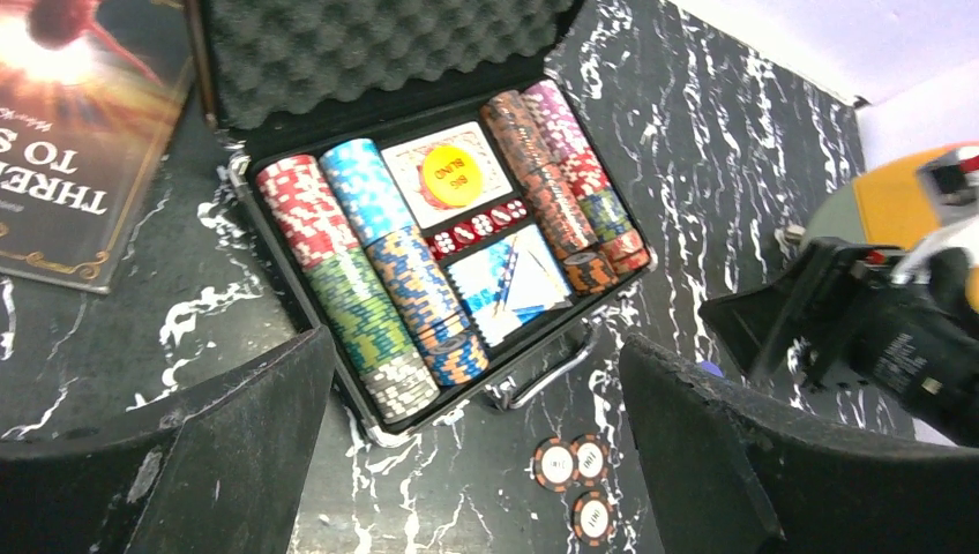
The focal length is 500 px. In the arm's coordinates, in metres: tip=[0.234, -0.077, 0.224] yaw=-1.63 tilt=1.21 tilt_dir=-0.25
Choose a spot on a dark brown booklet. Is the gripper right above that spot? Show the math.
Dark brown booklet: at (96, 69)
Spot straight below the gripper: (328, 389)
Gap right in the picture ≈ -0.160 m
Gap up in the picture ≈ 0.185 m
Picture right, in the arm's axes = (cos(yaw), sin(yaw)) = (cos(-1.63), sin(-1.63)) = (-0.059, -0.998)
Picture up, in the arm's axes = (-sin(yaw), cos(yaw)) = (0.998, -0.059)
Move = gap right · picture right + gap up · picture up = -0.160 · (-0.059, -0.998) + 0.185 · (0.998, -0.059) = (0.194, 0.149) m
New position = tip + move = (0.234, -0.077) + (0.194, 0.149) = (0.428, 0.072) m
Distance to move = √(0.194² + 0.149²) = 0.245 m
Lined up (within 0.02 m)? 0.245 ≥ 0.02, so no
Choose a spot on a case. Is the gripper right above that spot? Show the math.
Case: at (300, 95)
Spot straight below the gripper: (328, 389)
Gap right in the picture ≈ -0.045 m
Gap up in the picture ≈ 0.177 m
Picture right, in the arm's axes = (cos(yaw), sin(yaw)) = (cos(-1.63), sin(-1.63)) = (-0.059, -0.998)
Picture up, in the arm's axes = (-sin(yaw), cos(yaw)) = (0.998, -0.059)
Move = gap right · picture right + gap up · picture up = -0.045 · (-0.059, -0.998) + 0.177 · (0.998, -0.059) = (0.179, 0.034) m
New position = tip + move = (0.234, -0.077) + (0.179, 0.034) = (0.413, -0.043) m
Distance to move = √(0.179² + 0.034²) = 0.182 m
Lined up (within 0.02 m)? 0.182 ≥ 0.02, so no
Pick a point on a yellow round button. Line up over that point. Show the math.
Yellow round button: at (450, 167)
Spot straight below the gripper: (328, 389)
Gap right in the picture ≈ 0.067 m
Gap up in the picture ≈ 0.163 m
Picture right, in the arm's axes = (cos(yaw), sin(yaw)) = (cos(-1.63), sin(-1.63)) = (-0.059, -0.998)
Picture up, in the arm's axes = (-sin(yaw), cos(yaw)) = (0.998, -0.059)
Move = gap right · picture right + gap up · picture up = 0.067 · (-0.059, -0.998) + 0.163 · (0.998, -0.059) = (0.159, -0.076) m
New position = tip + move = (0.234, -0.077) + (0.159, -0.076) = (0.393, -0.153) m
Distance to move = √(0.159² + (-0.076)²) = 0.176 m
Lined up already (within 0.02 m)? 0.176 ≥ 0.02, so no
